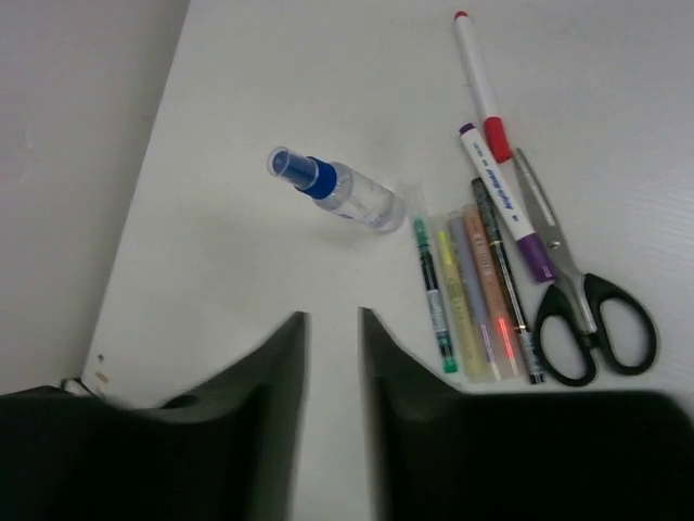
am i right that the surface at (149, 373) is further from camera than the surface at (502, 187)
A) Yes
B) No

A)

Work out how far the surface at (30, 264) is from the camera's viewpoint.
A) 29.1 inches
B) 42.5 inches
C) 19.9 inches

C)

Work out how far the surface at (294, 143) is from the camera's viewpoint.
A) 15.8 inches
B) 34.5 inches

A)

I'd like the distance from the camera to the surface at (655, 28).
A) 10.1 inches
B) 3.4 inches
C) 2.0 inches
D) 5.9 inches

A)

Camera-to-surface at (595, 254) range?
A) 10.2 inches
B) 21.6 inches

A)

